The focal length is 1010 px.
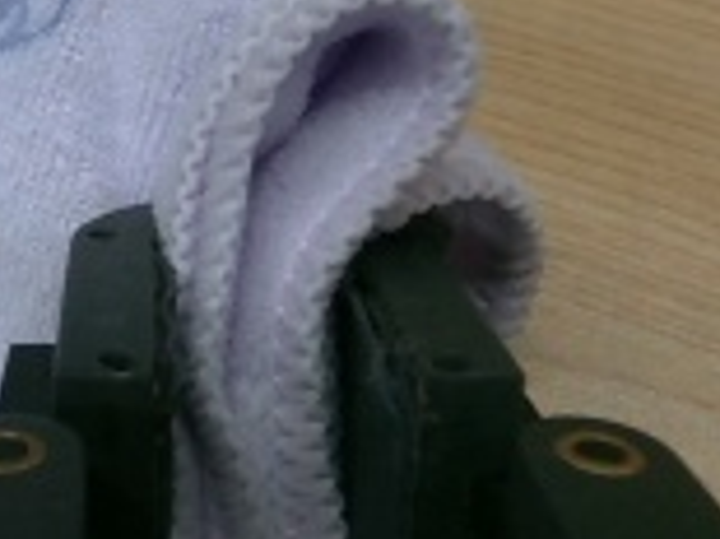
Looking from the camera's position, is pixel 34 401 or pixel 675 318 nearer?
pixel 34 401

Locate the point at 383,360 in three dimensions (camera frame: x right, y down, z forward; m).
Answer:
(0.001, 0.007, 0.078)

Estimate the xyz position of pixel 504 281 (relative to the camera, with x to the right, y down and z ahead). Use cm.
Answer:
(1.5, 0.1, 11.3)

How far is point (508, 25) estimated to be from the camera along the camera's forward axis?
0.465ft

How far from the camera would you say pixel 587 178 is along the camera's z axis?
0.133m

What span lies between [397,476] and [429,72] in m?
0.035

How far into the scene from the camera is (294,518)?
0.085 metres

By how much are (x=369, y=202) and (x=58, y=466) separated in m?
0.035

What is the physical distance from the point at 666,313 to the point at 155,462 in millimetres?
74

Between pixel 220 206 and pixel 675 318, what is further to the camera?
pixel 675 318

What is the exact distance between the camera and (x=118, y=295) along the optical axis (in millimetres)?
78

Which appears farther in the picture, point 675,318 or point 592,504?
point 675,318

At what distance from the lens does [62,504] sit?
0.060m

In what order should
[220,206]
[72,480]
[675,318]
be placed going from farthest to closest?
1. [675,318]
2. [220,206]
3. [72,480]

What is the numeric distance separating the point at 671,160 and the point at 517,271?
33 mm

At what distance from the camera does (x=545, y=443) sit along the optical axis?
72 mm

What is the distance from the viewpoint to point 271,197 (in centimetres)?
8.8

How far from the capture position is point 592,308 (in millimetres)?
126

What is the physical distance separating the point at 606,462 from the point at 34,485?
0.037 m

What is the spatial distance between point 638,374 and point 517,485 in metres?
0.057

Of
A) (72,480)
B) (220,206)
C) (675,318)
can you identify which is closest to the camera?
(72,480)

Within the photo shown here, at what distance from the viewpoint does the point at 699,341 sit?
125 millimetres

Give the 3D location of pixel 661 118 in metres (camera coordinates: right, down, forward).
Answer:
(0.037, -0.019, 0.136)
